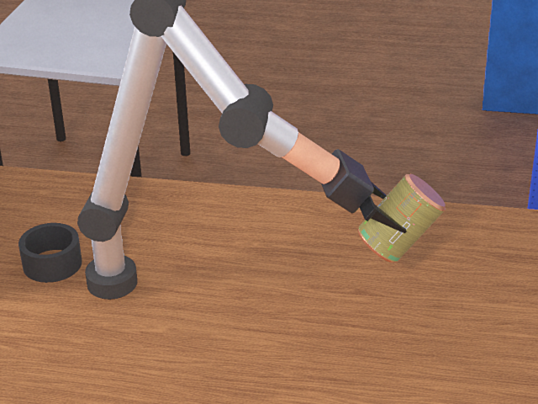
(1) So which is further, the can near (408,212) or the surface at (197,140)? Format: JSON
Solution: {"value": "surface at (197,140)"}
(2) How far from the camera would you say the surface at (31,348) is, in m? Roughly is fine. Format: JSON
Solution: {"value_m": 1.7}
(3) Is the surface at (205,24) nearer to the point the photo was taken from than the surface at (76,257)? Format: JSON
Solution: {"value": false}
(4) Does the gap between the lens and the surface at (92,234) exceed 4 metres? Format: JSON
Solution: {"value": false}
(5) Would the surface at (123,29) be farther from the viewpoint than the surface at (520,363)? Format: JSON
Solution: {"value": true}
